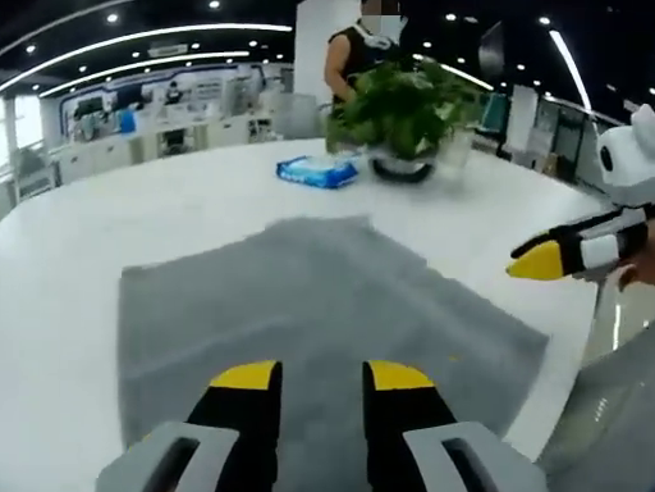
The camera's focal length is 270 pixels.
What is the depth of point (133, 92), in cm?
398.0
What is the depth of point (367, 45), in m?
1.224
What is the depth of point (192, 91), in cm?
472.3
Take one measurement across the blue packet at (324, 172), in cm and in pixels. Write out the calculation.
Real size ≈ 18.7 cm
Endpoints: (276, 168), (356, 176)
Size in the image = √((356 − 276)² + (176 − 168)²) = 80 px
